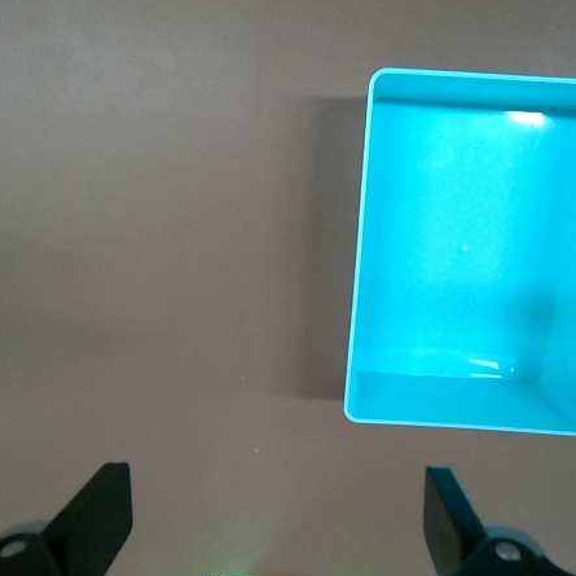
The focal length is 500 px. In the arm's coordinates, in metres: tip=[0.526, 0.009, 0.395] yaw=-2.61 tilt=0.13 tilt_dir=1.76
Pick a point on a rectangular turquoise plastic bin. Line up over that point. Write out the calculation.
Rectangular turquoise plastic bin: pixel (502, 187)
Where the gripper would land: (316, 265)
Error right in the picture ≈ 0.195 m
Error up in the picture ≈ 0.083 m
Picture right, in the arm's axes = (cos(yaw), sin(yaw)) = (cos(-2.61), sin(-2.61)) = (-0.862, -0.507)
Picture up, in the arm's axes = (-sin(yaw), cos(yaw)) = (0.507, -0.862)
Move = error right × picture right + error up × picture up = 0.195 × (-0.862, -0.507) + 0.083 × (0.507, -0.862) = (-0.126, -0.170) m
Goal = tip + move = (0.526, 0.009) + (-0.126, -0.170) = (0.400, -0.161) m
Length of the move = √((-0.126)² + (-0.170)²) = 0.212 m
Lined up before moving (within 0.02 m)? 0.212 ≥ 0.02, so no
